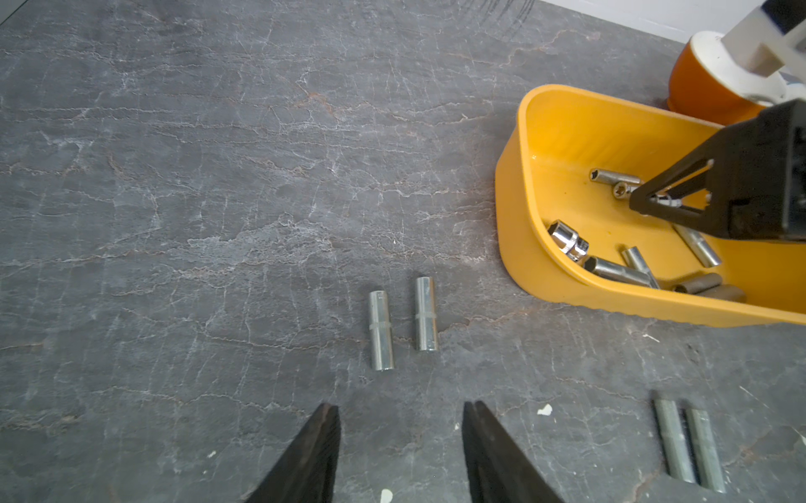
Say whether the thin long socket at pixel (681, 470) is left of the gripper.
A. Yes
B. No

B. No

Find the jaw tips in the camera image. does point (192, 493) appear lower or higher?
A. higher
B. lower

B. lower

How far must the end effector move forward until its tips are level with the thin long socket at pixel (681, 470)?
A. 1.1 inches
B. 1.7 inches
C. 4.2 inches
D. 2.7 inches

B. 1.7 inches

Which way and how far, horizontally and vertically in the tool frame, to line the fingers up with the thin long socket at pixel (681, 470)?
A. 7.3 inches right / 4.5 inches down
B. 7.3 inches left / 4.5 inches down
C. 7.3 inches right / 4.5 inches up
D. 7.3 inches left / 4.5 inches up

A. 7.3 inches right / 4.5 inches down

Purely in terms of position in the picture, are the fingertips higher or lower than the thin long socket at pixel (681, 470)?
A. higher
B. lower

A. higher

